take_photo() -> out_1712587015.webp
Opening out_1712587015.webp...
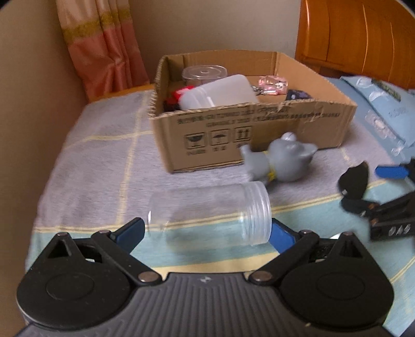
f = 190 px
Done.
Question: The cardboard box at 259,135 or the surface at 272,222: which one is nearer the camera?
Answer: surface at 272,222

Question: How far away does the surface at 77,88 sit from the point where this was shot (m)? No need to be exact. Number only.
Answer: 0.54

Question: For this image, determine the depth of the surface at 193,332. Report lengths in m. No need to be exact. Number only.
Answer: 0.04

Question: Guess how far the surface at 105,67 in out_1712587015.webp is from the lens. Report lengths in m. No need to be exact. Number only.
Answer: 0.52

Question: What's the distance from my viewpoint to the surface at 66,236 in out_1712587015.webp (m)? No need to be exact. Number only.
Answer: 0.08

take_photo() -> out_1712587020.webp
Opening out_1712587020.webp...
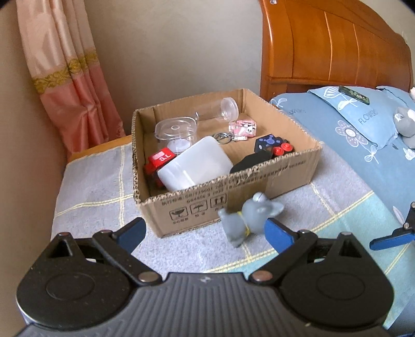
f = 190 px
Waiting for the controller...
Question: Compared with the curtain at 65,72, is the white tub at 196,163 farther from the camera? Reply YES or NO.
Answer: NO

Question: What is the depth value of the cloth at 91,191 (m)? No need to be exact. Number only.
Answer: 0.30

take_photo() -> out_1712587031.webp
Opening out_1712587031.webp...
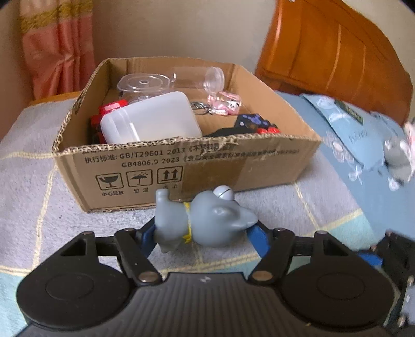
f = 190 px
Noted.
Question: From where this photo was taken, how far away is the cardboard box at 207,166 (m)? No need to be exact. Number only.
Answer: 0.16

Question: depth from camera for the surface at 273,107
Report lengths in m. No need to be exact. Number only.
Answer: 0.26

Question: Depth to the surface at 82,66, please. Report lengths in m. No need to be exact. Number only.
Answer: 0.49

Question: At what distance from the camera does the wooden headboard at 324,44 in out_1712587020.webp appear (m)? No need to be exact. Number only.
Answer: 0.65

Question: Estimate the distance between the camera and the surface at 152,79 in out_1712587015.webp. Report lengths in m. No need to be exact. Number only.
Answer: 0.86

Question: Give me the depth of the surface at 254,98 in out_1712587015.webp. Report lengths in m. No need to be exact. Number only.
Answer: 0.22

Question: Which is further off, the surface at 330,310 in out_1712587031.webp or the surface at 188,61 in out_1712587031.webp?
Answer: surface at 188,61 in out_1712587031.webp

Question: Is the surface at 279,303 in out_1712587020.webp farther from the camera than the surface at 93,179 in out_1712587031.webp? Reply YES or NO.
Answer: NO

